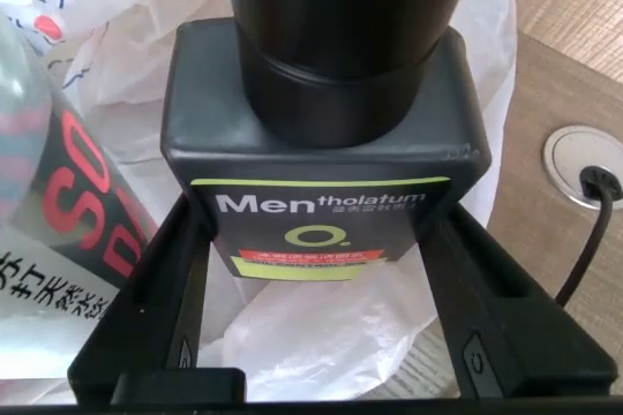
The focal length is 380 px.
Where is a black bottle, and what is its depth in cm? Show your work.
Pixel: (323, 142)
Endpoints: (162, 140), (485, 140)
Size in pixels = 485 − 162 = 323 px
True size ≈ 6.3 cm
Depth = focal length × true size ÷ size in pixels = 380 × 6.3 ÷ 323 = 7.4 cm
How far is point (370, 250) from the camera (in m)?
0.117
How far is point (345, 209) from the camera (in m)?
0.089
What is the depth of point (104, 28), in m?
0.194
